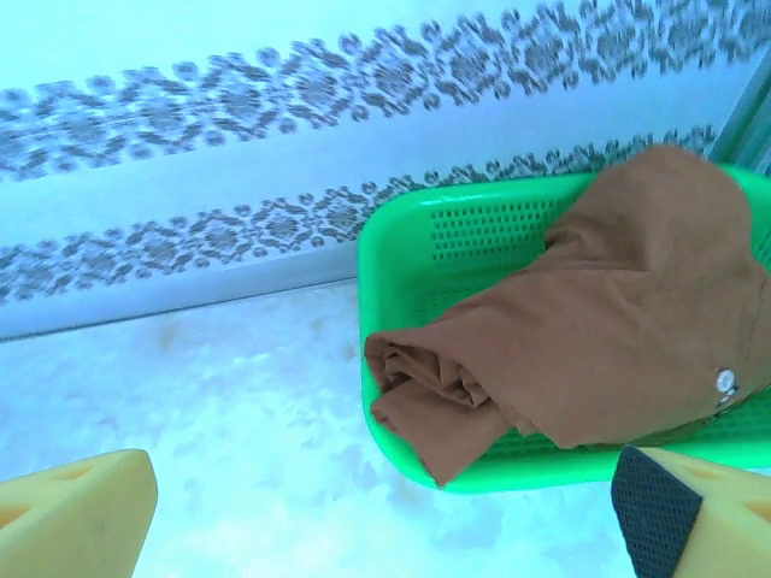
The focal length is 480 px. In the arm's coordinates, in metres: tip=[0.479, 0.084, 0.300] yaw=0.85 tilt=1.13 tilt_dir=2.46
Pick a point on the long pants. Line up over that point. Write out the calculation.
Long pants: pixel (602, 337)
Spot straight below the gripper: below the image
Error right in the image: about 0.113 m
Error up in the image: about 0.120 m
Image right, in the arm's axes = (cos(yaw), sin(yaw)) = (cos(0.85), sin(0.85)) = (0.660, 0.751)
Image up, in the arm's axes = (-sin(yaw), cos(yaw)) = (-0.751, 0.660)
Move = error right * image right + error up * image up = 0.113 * (0.660, 0.751) + 0.120 * (-0.751, 0.660) = (-0.016, 0.164) m
New position = tip + move = (0.479, 0.084) + (-0.016, 0.164) = (0.463, 0.248) m
Distance to move = sqrt((-0.016)^2 + 0.164^2) = 0.165 m
Lined up before moving (within 0.02 m)? 0.165 >= 0.02, so no
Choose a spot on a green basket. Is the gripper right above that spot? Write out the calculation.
Green basket: pixel (404, 247)
Spot straight below the gripper: below the image
Error right in the image: about -0.002 m
Error up in the image: about 0.281 m
Image right, in the arm's axes = (cos(yaw), sin(yaw)) = (cos(0.85), sin(0.85)) = (0.660, 0.751)
Image up, in the arm's axes = (-sin(yaw), cos(yaw)) = (-0.751, 0.660)
Move = error right * image right + error up * image up = -0.002 * (0.660, 0.751) + 0.281 * (-0.751, 0.660) = (-0.212, 0.184) m
New position = tip + move = (0.479, 0.084) + (-0.212, 0.184) = (0.267, 0.268) m
Distance to move = sqrt((-0.212)^2 + 0.184^2) = 0.281 m
Lined up (within 0.02 m)? 0.281 >= 0.02, so no
